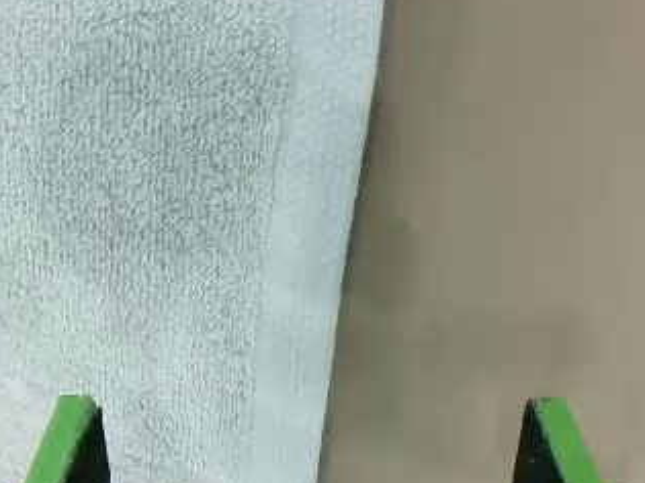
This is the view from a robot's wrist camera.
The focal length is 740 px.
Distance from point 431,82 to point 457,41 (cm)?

approx. 1.0 cm

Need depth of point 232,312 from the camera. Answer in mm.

approx. 173 mm

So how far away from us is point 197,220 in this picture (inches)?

approx. 6.4 in

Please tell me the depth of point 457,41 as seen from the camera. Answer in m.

approx. 0.143 m

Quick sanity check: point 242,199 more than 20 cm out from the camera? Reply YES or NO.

NO

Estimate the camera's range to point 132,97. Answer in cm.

approx. 14.8 cm

